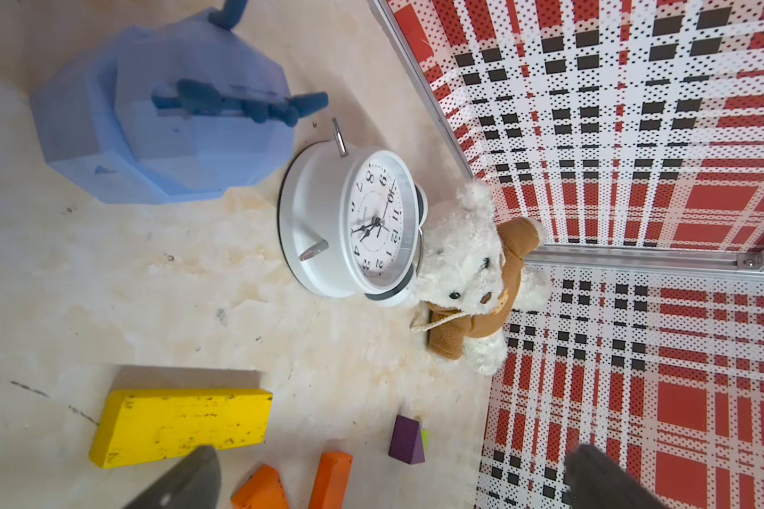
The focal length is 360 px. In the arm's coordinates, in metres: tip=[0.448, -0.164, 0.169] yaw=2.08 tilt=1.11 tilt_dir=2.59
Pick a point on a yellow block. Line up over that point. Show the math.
Yellow block: pixel (154, 424)
Spot straight below the gripper: (115, 375)
Error right in the picture: about 0.011 m
Error up in the picture: about -0.023 m
Picture right, in the arm's axes = (cos(yaw), sin(yaw)) = (cos(2.08), sin(2.08)) = (-0.487, 0.873)
Picture up, in the arm's axes = (-sin(yaw), cos(yaw)) = (-0.873, -0.487)
Move = error right * picture right + error up * picture up = 0.011 * (-0.487, 0.873) + (-0.023) * (-0.873, -0.487) = (0.015, 0.021) m
New position = tip + move = (0.448, -0.164) + (0.015, 0.021) = (0.463, -0.143) m
Distance to move = sqrt(0.015^2 + 0.021^2) = 0.026 m
Lined up to begin with (within 0.02 m)? 0.026 >= 0.02, so no
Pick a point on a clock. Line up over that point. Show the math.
Clock: pixel (353, 202)
Spot straight below the gripper: (115, 375)
Error right in the picture: about 0.122 m
Error up in the picture: about 0.087 m
Picture right, in the arm's axes = (cos(yaw), sin(yaw)) = (cos(2.08), sin(2.08)) = (-0.487, 0.873)
Picture up, in the arm's axes = (-sin(yaw), cos(yaw)) = (-0.873, -0.487)
Move = error right * picture right + error up * picture up = 0.122 * (-0.487, 0.873) + 0.087 * (-0.873, -0.487) = (-0.135, 0.064) m
New position = tip + move = (0.448, -0.164) + (-0.135, 0.064) = (0.313, -0.100) m
Distance to move = sqrt((-0.135)^2 + 0.064^2) = 0.149 m
Lined up to begin with (within 0.02 m)? 0.149 >= 0.02, so no
